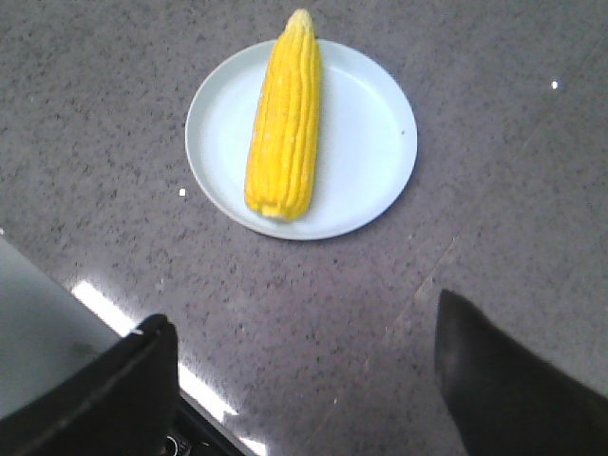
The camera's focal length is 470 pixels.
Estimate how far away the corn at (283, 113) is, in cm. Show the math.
Real size ~ 4.6 cm
Edge pixels: (257, 111), (318, 117)
Apparent size = sqrt((318 - 257)**2 + (117 - 111)**2) = 61 px
Distance = focal length * real size / apparent size = 470 * 4.6 / 61 = 35.4 cm
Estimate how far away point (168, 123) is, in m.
0.39
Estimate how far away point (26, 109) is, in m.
0.39
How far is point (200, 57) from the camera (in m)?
0.41
